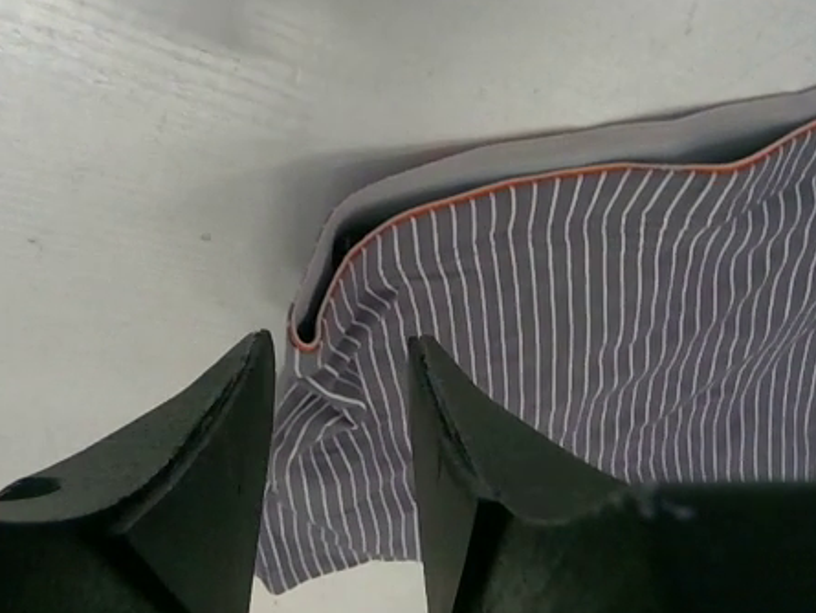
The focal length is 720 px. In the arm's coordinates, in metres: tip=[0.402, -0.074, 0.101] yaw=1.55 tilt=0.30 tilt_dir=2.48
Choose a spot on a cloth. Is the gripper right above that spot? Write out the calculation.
Cloth: at (745, 320)
Where the gripper would land: (304, 150)
Gap right in the image ≈ 0.177 m
Gap up in the image ≈ -0.091 m
Image right, in the arm's axes = (cos(yaw), sin(yaw)) = (cos(1.55), sin(1.55)) = (0.021, 1.000)
Image up, in the arm's axes = (-sin(yaw), cos(yaw)) = (-1.000, 0.021)
Move = gap right × image right + gap up × image up = 0.177 × (0.021, 1.000) + (-0.091) × (-1.000, 0.021) = (0.095, 0.175) m
New position = tip + move = (0.402, -0.074) + (0.095, 0.175) = (0.497, 0.101) m
Distance to move = √(0.095² + 0.175²) = 0.199 m
Lined up (within 0.02 m)? 0.199 ≥ 0.02, so no
